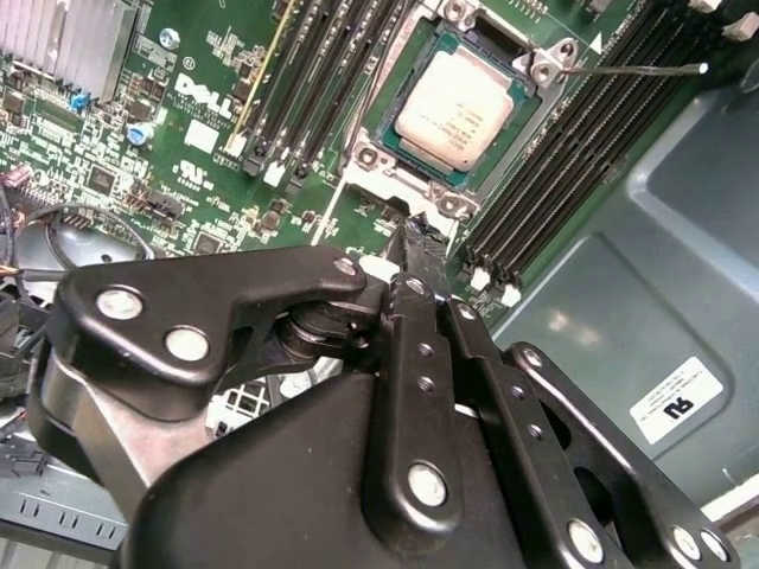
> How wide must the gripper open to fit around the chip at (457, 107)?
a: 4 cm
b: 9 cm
a
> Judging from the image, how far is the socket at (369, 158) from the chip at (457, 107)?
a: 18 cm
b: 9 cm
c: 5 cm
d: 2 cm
c
